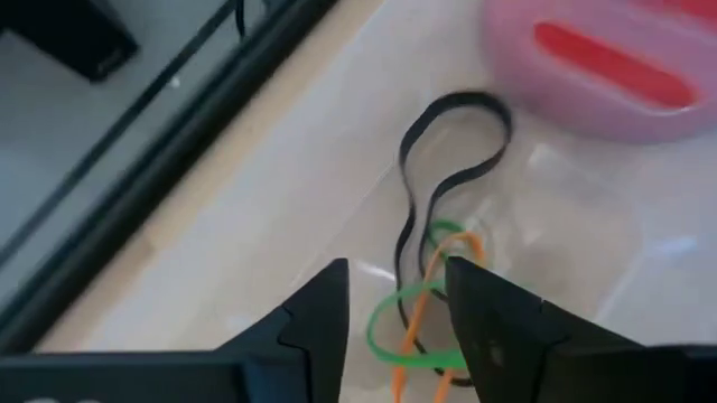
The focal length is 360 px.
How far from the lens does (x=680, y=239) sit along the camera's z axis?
0.530 feet

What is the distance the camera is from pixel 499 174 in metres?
0.186

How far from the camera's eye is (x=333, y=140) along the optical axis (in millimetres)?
211

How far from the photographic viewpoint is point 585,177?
0.177 m

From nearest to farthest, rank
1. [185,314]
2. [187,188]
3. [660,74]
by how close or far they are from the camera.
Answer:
[660,74], [185,314], [187,188]

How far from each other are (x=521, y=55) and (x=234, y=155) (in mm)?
169

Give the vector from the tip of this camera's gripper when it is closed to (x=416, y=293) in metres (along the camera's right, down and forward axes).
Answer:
(0.016, 0.022, 0.062)

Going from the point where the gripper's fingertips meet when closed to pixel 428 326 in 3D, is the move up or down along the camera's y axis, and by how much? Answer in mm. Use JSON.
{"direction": "down", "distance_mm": 36}

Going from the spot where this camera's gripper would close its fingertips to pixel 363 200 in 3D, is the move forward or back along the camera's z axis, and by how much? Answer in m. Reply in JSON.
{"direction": "forward", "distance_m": 0.087}

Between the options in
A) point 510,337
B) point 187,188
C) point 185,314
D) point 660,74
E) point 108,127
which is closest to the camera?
point 510,337

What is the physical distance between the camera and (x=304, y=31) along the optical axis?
0.768 feet

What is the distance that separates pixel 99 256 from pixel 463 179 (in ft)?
0.700

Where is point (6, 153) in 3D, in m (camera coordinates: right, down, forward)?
(-1.456, -0.214, 1.472)

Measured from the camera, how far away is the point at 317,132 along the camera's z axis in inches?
8.45

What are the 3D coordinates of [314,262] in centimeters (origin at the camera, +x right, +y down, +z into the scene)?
(-2.5, 3.0, 19.2)

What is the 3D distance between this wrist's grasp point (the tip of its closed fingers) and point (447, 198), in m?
0.088

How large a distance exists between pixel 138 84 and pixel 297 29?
154.1cm

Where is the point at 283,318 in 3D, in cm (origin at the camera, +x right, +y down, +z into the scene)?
(-1.5, 2.1, 6.8)

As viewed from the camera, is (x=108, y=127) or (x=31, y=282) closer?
(x=31, y=282)

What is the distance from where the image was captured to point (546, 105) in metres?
0.190

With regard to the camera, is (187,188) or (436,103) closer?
(436,103)

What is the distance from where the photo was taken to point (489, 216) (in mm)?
181

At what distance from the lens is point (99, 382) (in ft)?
0.115

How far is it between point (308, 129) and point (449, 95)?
83 millimetres

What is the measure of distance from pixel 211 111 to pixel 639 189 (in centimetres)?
23.1

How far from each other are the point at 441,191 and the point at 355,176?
0.158 feet

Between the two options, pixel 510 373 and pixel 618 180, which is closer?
pixel 510 373
